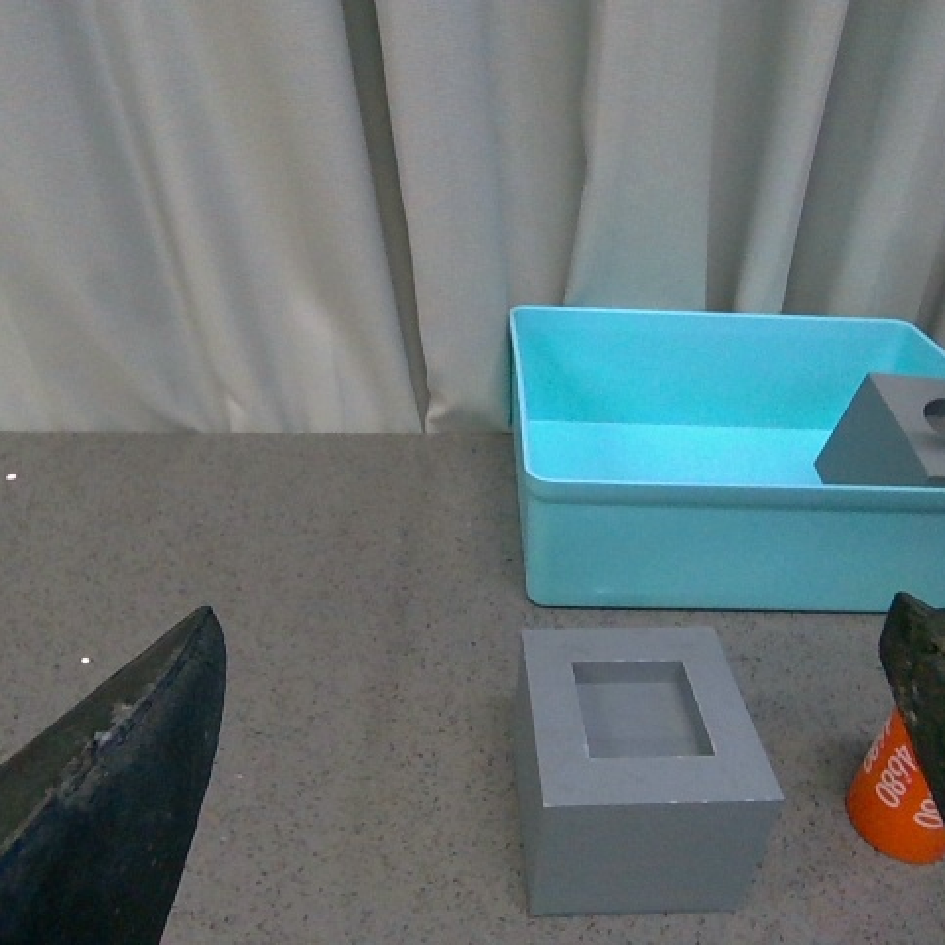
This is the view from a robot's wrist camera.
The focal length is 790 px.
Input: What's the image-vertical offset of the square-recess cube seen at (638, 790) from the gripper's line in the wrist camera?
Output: down: 17.5 centimeters
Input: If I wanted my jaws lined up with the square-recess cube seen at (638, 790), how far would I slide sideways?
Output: right: 5.2 centimeters
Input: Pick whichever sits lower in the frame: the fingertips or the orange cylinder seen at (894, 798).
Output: the orange cylinder seen at (894, 798)
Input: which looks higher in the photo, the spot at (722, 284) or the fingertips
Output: the spot at (722, 284)
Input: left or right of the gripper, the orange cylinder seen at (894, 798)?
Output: right
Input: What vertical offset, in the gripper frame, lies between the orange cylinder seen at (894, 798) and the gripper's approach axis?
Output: down: 22.2 centimeters
